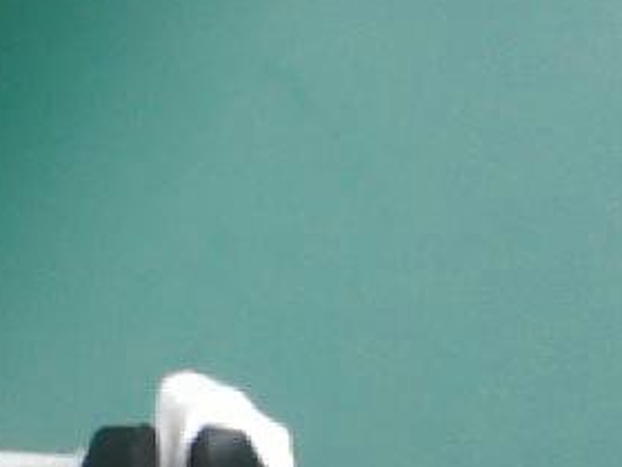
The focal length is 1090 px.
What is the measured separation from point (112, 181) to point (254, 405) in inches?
4.93

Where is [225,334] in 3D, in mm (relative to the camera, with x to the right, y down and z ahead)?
(-38, 45, 483)

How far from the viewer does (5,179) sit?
493mm

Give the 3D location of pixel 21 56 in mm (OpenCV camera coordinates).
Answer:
(-143, -88, 528)

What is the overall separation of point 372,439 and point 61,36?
248mm

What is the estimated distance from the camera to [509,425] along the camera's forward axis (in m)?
0.50

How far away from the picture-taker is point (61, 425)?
0.44 meters

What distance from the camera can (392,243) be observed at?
0.53 m

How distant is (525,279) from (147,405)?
0.20 m

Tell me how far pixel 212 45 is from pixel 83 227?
0.13 metres

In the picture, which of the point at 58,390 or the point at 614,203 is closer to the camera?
the point at 58,390

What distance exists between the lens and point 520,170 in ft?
1.88

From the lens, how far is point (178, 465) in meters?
0.11

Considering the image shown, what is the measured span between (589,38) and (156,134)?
0.26m

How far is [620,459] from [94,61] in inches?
12.03

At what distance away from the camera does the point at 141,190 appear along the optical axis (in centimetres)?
50.8

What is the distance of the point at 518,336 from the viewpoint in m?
0.53

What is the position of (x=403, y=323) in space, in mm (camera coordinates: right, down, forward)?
(41, 41, 511)

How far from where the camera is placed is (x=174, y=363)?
1.541 ft
